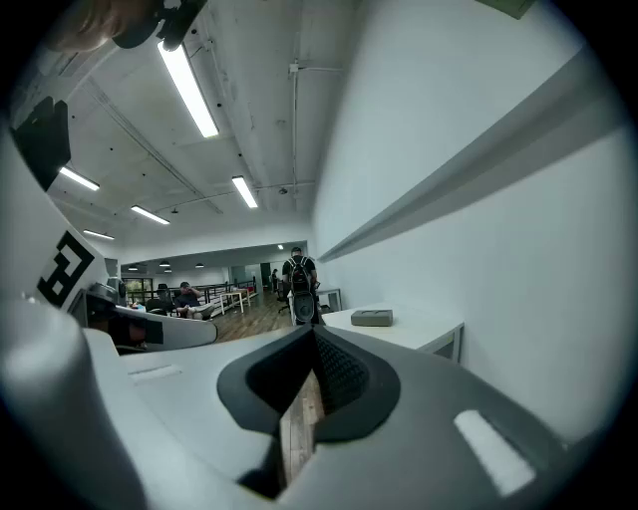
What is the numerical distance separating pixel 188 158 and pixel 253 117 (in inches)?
67.38

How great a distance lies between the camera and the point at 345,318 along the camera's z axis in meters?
1.08

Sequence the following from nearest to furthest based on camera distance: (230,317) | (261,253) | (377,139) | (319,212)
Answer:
(377,139) → (319,212) → (230,317) → (261,253)

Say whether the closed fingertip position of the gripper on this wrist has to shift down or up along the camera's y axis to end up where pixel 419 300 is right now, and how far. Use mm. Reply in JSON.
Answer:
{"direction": "down", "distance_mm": 275}

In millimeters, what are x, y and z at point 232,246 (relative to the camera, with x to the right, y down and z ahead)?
(-2632, -165, 4428)

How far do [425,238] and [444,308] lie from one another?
1.387 ft

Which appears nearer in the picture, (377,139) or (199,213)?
(377,139)

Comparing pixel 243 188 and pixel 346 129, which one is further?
pixel 243 188

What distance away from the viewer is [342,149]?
1487 mm

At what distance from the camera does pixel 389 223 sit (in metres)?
1.15

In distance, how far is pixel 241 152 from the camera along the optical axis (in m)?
2.24

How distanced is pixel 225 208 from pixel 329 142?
12.803ft

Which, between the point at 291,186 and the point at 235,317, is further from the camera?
the point at 235,317

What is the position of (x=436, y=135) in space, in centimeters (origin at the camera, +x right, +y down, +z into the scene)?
(50.2, -48.3, 43.0)

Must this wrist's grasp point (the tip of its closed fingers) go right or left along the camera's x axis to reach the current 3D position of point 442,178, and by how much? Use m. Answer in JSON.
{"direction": "right", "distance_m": 0.617}

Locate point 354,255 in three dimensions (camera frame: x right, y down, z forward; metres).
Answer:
(0.532, 0.052, 2.025)

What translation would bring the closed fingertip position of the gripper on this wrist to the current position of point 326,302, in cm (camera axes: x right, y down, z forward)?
(35.9, 159.5, 462.7)

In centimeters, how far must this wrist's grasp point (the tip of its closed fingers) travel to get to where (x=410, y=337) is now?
76.6

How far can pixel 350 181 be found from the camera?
1427 mm

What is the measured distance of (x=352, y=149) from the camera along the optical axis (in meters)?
1.26

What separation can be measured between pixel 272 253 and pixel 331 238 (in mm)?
3994

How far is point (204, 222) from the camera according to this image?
14.431 ft

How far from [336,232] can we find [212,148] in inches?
108.72

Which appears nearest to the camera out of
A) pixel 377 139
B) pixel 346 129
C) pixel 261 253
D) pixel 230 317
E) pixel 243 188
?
pixel 377 139

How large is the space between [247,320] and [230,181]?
374.2cm

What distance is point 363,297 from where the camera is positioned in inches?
71.78

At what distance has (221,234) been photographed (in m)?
4.44
